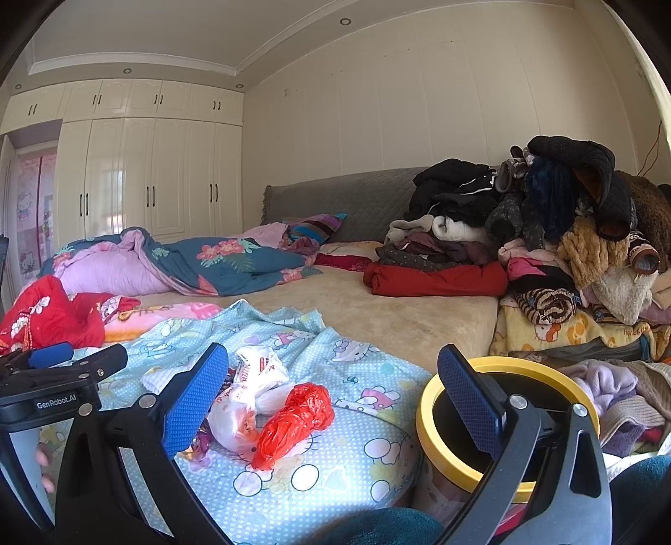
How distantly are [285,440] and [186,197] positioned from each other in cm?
299.2

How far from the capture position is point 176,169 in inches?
91.24

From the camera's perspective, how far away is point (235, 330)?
534mm

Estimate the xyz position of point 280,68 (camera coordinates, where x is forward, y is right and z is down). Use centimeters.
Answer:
(224.5, -62.3, -241.6)

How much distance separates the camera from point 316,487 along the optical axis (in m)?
0.195

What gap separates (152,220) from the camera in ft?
7.306

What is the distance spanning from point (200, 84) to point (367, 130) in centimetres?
231.6

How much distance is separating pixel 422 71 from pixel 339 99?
80.2 centimetres

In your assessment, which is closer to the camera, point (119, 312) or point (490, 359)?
point (490, 359)

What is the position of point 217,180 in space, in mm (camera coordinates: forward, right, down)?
(2747, -1421, -1158)

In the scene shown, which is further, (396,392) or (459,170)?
(459,170)

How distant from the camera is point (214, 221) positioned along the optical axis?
2.814 m

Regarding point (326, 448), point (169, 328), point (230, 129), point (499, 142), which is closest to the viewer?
point (326, 448)

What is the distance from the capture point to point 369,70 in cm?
164.2

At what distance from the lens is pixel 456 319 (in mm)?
618

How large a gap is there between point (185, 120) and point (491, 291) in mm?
3299

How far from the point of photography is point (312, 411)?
0.853 ft

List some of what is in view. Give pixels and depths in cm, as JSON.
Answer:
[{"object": "grey headboard", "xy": [361, 201], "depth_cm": 172.6}, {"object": "red plastic bag", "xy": [294, 424], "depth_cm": 23.5}]
